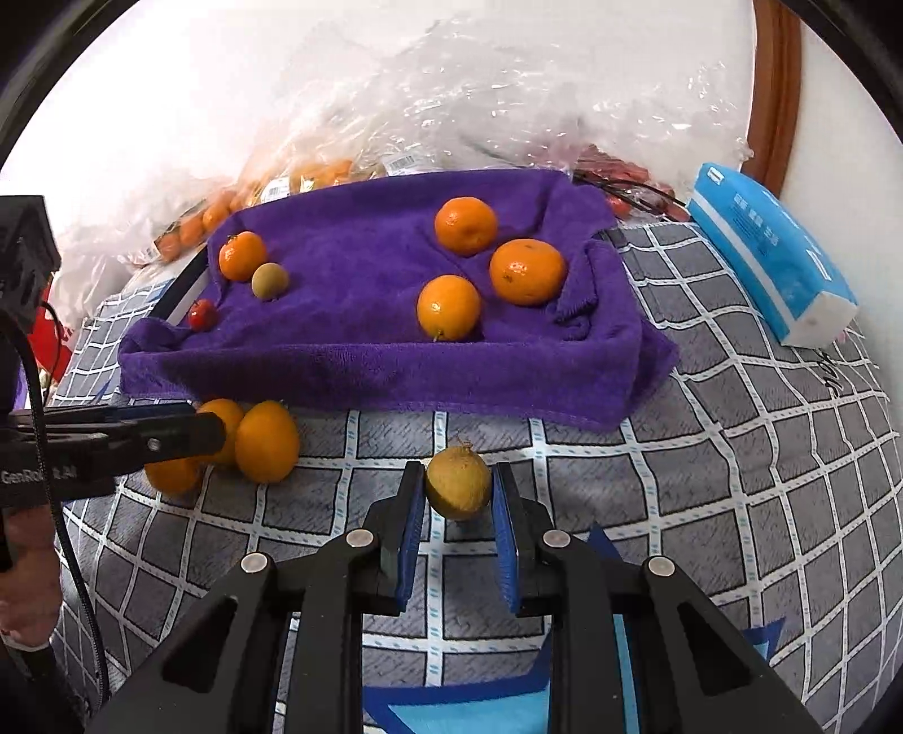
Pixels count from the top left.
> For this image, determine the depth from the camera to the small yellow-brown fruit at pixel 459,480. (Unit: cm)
10.4
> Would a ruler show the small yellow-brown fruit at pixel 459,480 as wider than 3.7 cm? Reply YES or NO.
NO.
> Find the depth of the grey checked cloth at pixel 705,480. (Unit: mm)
114
